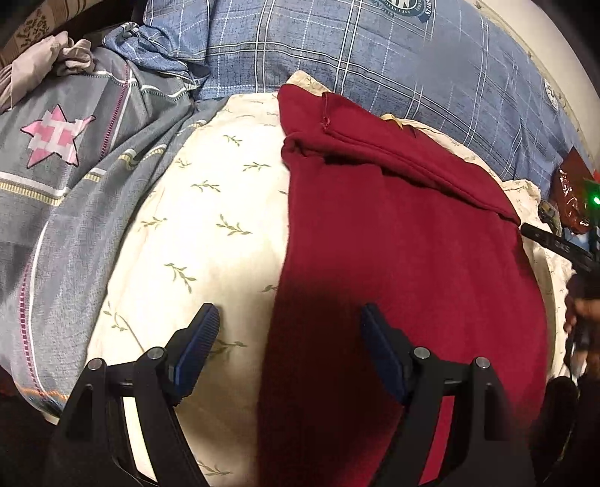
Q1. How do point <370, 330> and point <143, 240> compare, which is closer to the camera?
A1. Point <370, 330>

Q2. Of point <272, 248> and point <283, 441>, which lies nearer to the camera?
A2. Point <283, 441>

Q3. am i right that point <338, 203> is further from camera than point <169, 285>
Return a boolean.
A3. True

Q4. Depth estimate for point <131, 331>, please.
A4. 10.4 cm

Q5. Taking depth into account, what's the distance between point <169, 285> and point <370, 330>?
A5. 11.3 cm

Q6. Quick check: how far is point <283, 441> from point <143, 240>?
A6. 15.2 cm

